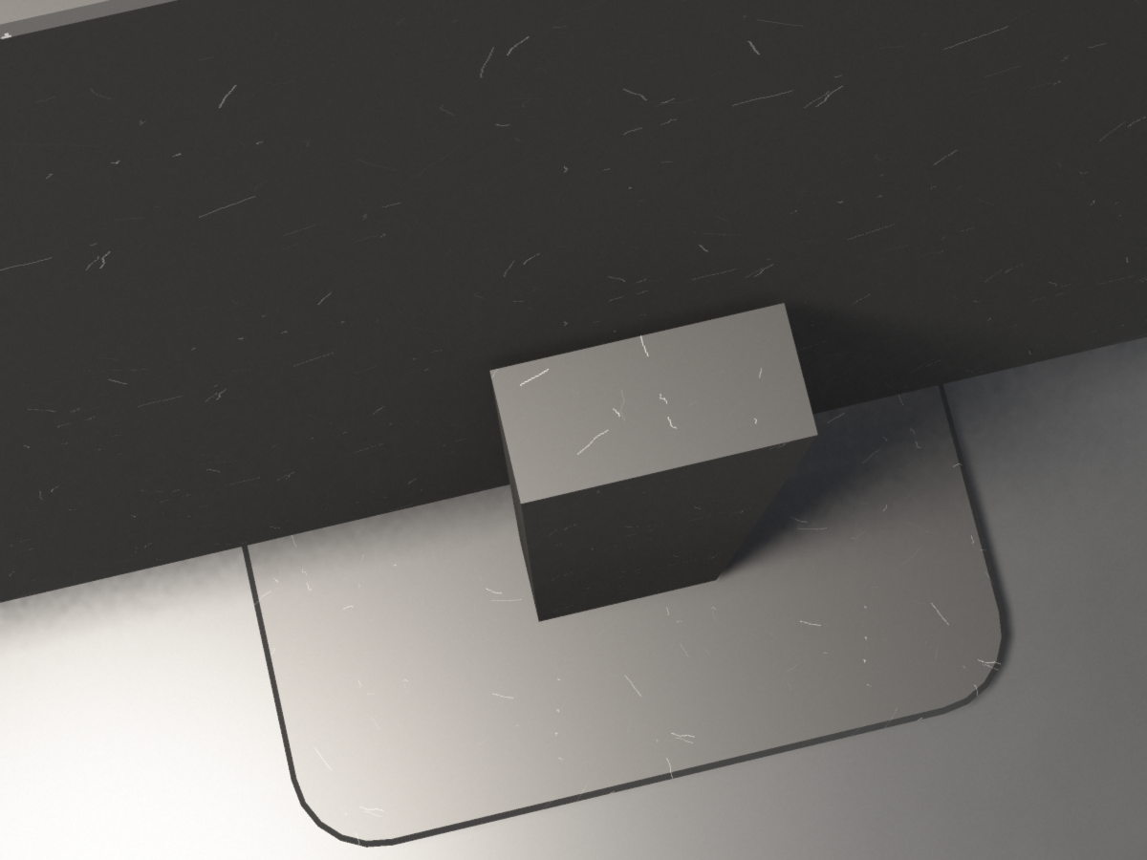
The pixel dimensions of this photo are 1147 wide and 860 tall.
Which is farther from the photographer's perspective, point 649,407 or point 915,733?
point 915,733

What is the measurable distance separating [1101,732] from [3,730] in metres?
0.33

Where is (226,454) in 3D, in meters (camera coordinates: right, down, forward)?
(-0.067, 0.005, 0.426)

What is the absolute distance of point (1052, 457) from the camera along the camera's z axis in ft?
2.23

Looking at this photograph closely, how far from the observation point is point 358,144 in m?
0.26

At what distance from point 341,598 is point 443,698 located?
0.04m

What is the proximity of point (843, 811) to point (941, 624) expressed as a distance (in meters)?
0.06

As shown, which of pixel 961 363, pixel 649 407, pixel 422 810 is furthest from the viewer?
pixel 422 810

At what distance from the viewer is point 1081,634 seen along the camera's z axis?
2.199 ft

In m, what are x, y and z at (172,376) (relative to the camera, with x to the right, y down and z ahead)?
(-0.064, -0.009, 0.350)

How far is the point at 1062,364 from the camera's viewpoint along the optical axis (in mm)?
684

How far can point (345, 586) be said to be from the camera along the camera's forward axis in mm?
662

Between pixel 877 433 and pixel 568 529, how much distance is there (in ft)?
0.79

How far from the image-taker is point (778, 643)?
66.0 centimetres

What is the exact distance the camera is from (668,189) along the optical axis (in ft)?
1.01

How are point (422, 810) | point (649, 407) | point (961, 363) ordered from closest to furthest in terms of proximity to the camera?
point (649, 407) → point (961, 363) → point (422, 810)

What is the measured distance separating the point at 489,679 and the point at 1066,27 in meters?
0.41

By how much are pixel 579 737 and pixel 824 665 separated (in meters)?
0.08

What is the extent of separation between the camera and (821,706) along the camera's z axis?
65.6cm

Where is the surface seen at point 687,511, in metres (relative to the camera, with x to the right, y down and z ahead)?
(0.024, 0.017, 0.467)

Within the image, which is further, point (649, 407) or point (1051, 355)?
point (1051, 355)

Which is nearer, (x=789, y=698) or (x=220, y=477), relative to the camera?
(x=220, y=477)

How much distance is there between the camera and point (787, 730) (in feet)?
2.15
